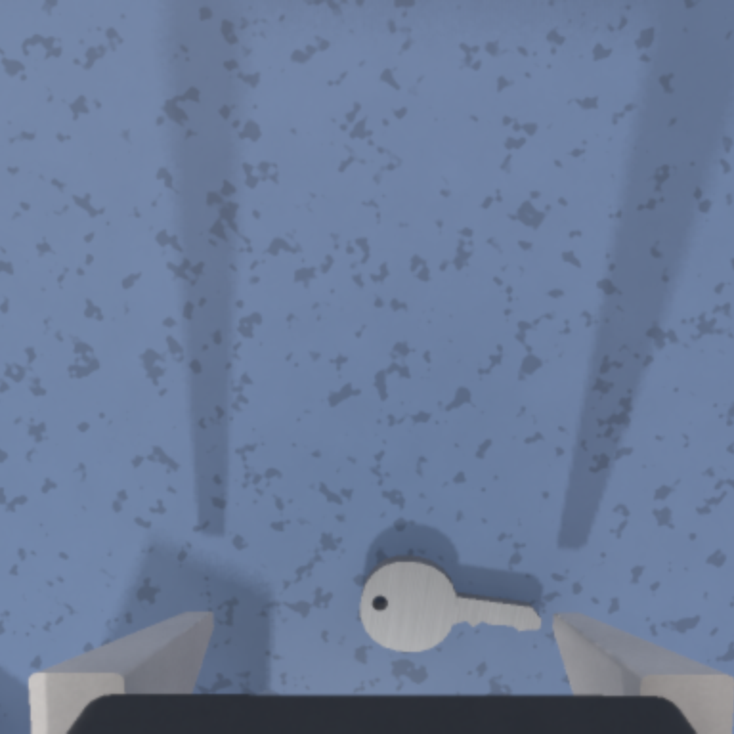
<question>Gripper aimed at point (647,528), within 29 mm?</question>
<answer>no</answer>
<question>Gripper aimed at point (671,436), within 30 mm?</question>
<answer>no</answer>
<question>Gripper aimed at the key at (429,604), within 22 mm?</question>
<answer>yes</answer>
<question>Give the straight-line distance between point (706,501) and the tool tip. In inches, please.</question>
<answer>3.3 in</answer>
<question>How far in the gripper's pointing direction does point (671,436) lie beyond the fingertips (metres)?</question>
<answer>0.006 m</answer>
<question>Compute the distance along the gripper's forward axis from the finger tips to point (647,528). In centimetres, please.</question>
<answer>0.7 cm</answer>
